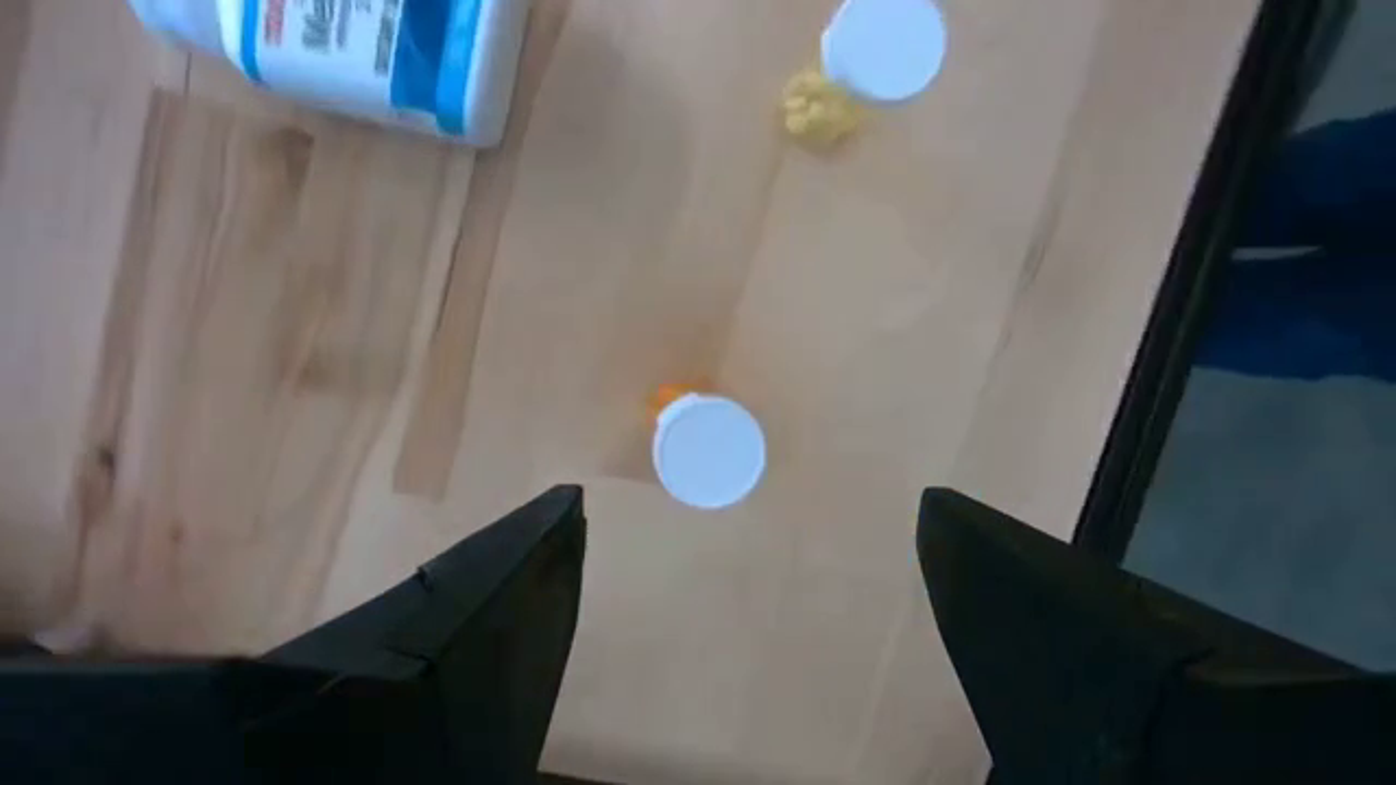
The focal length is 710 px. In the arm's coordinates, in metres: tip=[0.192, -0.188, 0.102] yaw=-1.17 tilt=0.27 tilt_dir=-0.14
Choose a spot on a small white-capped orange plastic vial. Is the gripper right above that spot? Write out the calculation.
Small white-capped orange plastic vial: pixel (703, 445)
Spot straight below the gripper: (714, 453)
Gap right in the image ~ -0.002 m
Gap up in the image ~ 0.002 m
Image right, in the arm's axes = (cos(yaw), sin(yaw)) = (cos(-1.17), sin(-1.17)) = (0.390, -0.921)
Image up, in the arm's axes = (-sin(yaw), cos(yaw)) = (0.921, 0.390)
Move = gap right * image right + gap up * image up = -0.002 * (0.390, -0.921) + 0.002 * (0.921, 0.390) = (0.001, 0.003) m
New position = tip + move = (0.192, -0.188) + (0.001, 0.003) = (0.193, -0.185) m
Distance to move = sqrt(0.001**2 + 0.003**2) = 0.003 m
Lined up (within 0.02 m)? 0.003 < 0.02, so yes
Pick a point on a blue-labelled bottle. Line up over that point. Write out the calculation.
Blue-labelled bottle: pixel (352, 51)
Spot straight below the gripper: (714, 453)
Gap right in the image ~ -0.081 m
Gap up in the image ~ 0.093 m
Image right, in the arm's axes = (cos(yaw), sin(yaw)) = (cos(-1.17), sin(-1.17)) = (0.390, -0.921)
Image up, in the arm's axes = (-sin(yaw), cos(yaw)) = (0.921, 0.390)
Move = gap right * image right + gap up * image up = -0.081 * (0.390, -0.921) + 0.093 * (0.921, 0.390) = (0.054, 0.111) m
New position = tip + move = (0.192, -0.188) + (0.054, 0.111) = (0.246, -0.077) m
Distance to move = sqrt(0.054**2 + 0.111**2) = 0.123 m
Lined up already (within 0.02 m)? 0.123 >= 0.02, so no
